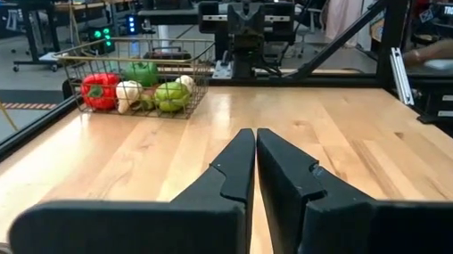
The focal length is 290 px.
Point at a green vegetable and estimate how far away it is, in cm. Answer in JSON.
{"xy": [171, 93], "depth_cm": 58.0}
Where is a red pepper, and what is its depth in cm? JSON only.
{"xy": [100, 83], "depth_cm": 59.1}
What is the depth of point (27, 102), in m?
2.939
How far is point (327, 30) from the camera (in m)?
5.506
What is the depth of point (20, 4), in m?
3.973
